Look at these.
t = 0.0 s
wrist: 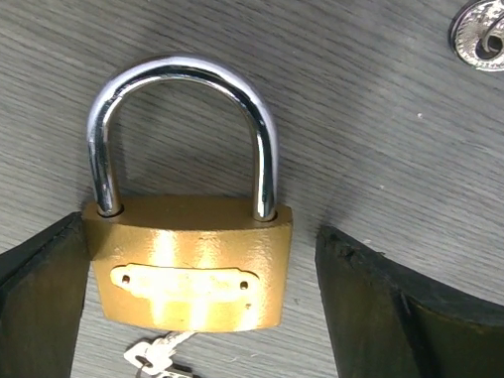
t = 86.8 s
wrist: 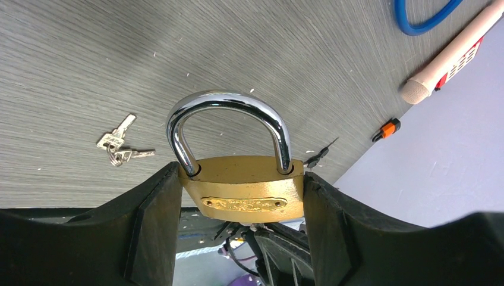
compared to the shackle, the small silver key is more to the left in this shot.
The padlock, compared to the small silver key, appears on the right side in the image.
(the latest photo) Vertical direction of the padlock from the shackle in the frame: down
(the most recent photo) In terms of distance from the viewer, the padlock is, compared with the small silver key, closer.
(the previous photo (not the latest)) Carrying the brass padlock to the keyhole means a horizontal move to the right in the frame.
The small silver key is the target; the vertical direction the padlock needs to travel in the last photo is up.
